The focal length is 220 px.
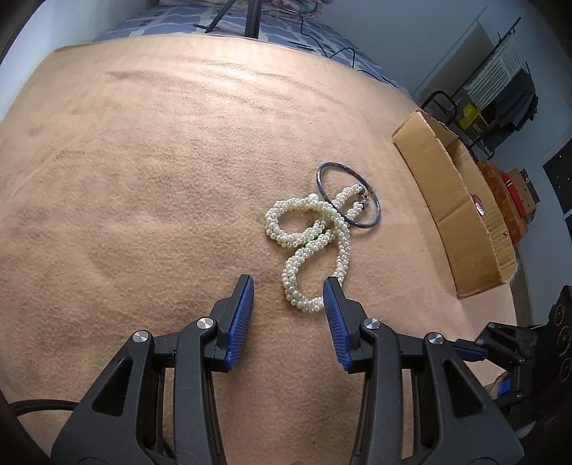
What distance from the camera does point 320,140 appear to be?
0.214 metres

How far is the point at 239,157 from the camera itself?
166mm

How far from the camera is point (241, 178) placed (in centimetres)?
15.7

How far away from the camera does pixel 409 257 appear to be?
0.610 ft

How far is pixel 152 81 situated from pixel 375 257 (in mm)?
291

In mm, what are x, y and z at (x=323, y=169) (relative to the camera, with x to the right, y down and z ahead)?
(33, -51, 191)

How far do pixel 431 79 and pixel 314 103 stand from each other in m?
2.229

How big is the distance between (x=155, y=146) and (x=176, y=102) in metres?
0.064

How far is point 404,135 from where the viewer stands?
26.2 cm

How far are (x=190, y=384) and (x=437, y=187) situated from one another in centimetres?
28.9

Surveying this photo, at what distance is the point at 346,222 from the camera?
171mm

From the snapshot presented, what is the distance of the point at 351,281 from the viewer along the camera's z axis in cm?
15.1

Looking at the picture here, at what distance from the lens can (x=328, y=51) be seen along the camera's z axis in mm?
500

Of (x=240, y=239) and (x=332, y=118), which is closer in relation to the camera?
(x=240, y=239)

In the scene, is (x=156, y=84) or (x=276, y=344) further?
(x=156, y=84)

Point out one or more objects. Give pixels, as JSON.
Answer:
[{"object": "twisted white pearl necklace", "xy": [315, 236]}, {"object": "thin dark bangle", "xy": [349, 193]}]

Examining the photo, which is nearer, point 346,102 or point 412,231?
point 412,231

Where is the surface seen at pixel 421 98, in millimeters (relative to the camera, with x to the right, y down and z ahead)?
(1385, -1312, 1672)
